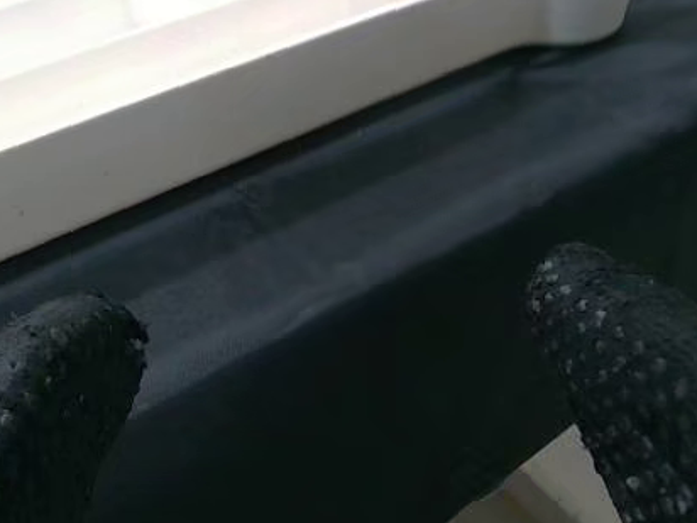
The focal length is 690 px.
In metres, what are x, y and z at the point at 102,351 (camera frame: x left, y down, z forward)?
(0.031, 0.011, 0.085)

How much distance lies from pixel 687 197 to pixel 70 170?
203 mm

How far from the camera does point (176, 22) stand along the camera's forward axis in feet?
0.754

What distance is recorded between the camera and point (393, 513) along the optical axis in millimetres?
212

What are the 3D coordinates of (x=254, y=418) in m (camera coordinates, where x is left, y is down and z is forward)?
(0.024, 0.039, 0.169)

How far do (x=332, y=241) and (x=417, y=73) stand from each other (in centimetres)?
9.0

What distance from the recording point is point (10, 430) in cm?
6.3

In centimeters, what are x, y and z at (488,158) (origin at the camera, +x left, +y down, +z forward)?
(-4.4, -3.3, 22.5)

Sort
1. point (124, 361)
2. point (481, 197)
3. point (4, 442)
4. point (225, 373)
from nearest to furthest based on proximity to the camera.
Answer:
point (4, 442), point (124, 361), point (225, 373), point (481, 197)

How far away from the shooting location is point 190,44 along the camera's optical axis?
0.235m

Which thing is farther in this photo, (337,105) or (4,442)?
(337,105)

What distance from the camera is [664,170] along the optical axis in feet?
0.759

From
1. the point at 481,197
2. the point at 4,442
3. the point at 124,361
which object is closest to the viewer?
the point at 4,442

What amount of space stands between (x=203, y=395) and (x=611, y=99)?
0.582 feet

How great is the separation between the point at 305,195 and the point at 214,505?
95 millimetres

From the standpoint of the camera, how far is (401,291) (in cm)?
18.7

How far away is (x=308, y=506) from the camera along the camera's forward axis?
0.621ft

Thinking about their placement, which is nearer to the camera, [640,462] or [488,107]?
[640,462]

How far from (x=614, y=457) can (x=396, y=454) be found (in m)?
0.126

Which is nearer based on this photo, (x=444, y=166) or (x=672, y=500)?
(x=672, y=500)

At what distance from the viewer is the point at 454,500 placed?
8.95 inches

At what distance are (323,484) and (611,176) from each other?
0.422 ft

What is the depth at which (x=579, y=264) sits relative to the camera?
0.093 m
